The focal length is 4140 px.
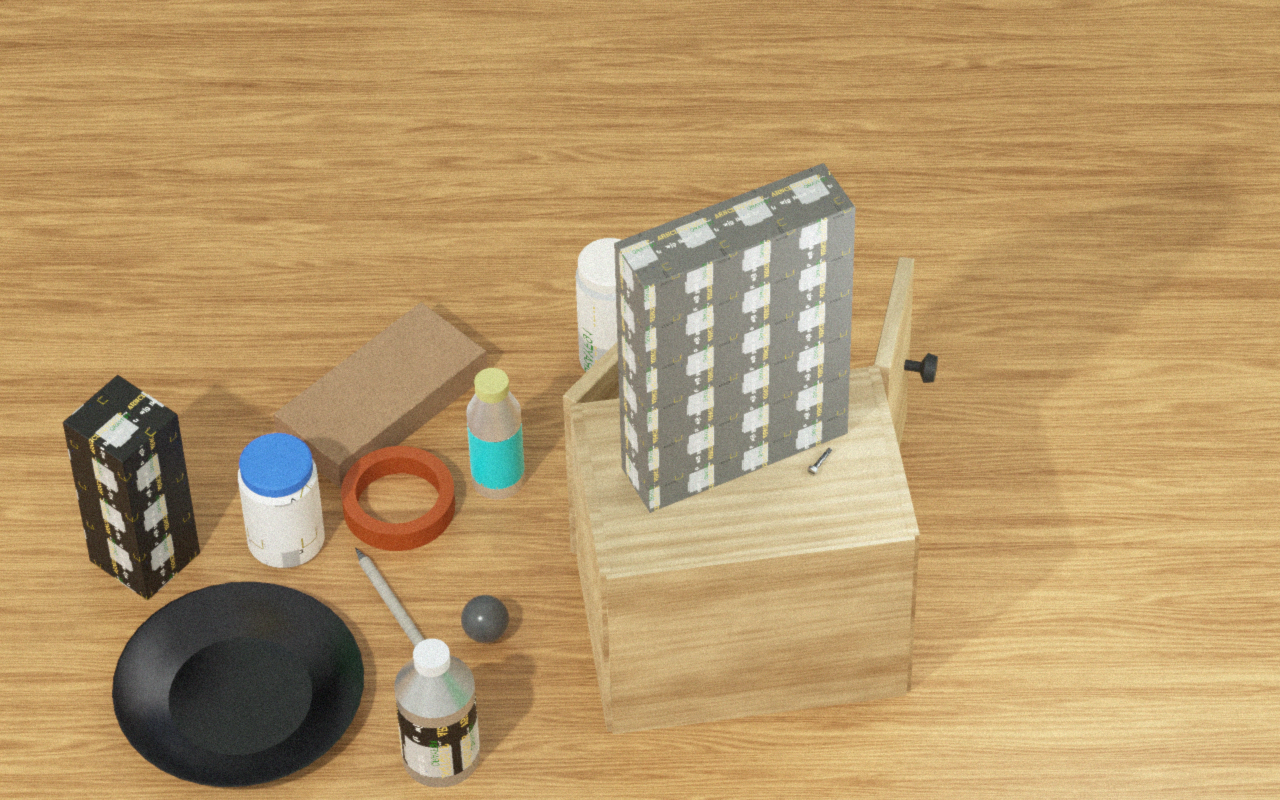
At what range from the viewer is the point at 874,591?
3.483 m

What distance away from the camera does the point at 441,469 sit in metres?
3.746

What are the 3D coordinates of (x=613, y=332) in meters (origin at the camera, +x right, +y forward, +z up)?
(-0.024, 3.776, 0.062)

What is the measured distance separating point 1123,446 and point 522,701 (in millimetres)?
610

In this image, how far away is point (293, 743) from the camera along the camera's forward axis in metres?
3.577

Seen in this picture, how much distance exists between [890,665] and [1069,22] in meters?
0.847

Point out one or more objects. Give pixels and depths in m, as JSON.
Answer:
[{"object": "box", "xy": [383, 391], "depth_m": 3.789}, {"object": "bottle", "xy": [495, 437], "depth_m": 3.684}]

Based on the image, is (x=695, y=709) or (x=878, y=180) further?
(x=878, y=180)

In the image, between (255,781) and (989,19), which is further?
(989,19)

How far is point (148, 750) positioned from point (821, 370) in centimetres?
67.2

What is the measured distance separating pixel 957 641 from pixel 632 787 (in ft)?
1.060

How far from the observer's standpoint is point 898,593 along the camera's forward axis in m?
3.490

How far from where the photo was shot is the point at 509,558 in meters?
3.711

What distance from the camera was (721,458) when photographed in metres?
3.447

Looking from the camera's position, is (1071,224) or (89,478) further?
(1071,224)

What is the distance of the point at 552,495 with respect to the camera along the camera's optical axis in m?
3.755

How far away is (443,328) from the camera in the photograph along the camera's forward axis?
3836 mm

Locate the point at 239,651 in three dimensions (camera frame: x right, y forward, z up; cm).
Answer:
(-35.2, 364.6, -22.1)
